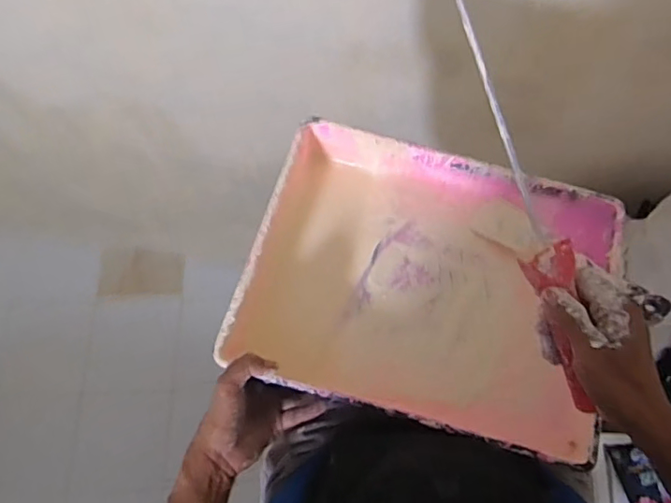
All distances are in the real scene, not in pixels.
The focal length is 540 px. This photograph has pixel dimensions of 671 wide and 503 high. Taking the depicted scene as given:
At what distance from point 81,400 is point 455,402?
7.838 feet

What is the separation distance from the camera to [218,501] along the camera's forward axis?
1.533 feet

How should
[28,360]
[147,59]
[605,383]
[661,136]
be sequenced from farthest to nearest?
[28,360] → [147,59] → [661,136] → [605,383]

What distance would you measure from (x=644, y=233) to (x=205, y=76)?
1001 mm

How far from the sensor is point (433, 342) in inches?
21.39

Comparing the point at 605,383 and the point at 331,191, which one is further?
the point at 331,191

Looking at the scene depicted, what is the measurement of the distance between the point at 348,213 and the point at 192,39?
2.390ft

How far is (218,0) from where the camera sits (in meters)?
1.02

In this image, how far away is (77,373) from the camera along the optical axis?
245.4 cm

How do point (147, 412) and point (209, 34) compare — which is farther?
point (147, 412)

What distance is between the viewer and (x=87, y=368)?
249.6 centimetres

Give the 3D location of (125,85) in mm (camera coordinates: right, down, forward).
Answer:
(-522, -414, 1346)

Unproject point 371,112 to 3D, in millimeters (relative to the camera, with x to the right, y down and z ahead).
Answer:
(78, -301, 1160)

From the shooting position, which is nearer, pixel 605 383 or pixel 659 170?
pixel 605 383

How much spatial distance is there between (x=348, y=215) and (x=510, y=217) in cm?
17.9

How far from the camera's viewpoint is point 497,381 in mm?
523

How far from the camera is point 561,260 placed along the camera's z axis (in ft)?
1.25

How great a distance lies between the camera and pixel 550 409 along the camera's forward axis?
1.689ft

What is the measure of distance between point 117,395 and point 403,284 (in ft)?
7.77

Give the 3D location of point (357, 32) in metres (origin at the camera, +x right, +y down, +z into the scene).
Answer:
(0.043, -0.411, 1.004)

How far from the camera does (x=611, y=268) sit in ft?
1.75

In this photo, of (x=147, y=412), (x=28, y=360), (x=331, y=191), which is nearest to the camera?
(x=331, y=191)

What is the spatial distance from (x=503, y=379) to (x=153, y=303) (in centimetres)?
238.2
